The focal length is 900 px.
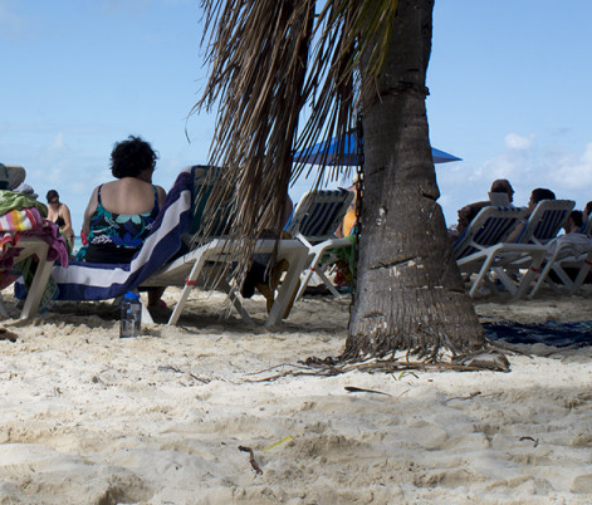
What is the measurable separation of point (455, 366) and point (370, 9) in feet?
5.20

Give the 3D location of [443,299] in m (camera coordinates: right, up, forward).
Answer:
(0.69, -0.22, 4.29)

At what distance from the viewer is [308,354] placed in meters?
4.58

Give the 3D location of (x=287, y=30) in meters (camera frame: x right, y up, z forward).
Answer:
(-0.04, 0.94, 3.77)

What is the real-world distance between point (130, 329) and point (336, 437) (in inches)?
103

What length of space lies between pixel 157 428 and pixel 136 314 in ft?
7.40

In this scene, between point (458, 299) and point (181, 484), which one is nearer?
point (181, 484)

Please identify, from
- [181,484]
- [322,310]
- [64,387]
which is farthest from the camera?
[322,310]

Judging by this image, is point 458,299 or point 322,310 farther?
point 322,310

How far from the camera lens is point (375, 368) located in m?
4.00

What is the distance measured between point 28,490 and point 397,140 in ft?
8.58

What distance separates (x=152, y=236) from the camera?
5.21 m

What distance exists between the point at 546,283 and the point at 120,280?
5.53 meters

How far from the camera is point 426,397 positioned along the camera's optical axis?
3.38 m

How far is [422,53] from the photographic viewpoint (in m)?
4.51

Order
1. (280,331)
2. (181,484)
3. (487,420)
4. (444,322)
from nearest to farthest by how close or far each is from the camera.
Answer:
(181,484) → (487,420) → (444,322) → (280,331)

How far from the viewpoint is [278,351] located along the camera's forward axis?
478 centimetres

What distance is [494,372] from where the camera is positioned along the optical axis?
3977 millimetres

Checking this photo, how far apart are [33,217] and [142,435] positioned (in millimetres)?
2828

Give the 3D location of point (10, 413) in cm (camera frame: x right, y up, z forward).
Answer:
(-94, -53, 305)

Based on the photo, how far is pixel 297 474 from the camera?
2412 mm

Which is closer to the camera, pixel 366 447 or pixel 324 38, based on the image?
pixel 366 447

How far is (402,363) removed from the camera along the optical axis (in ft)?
13.3
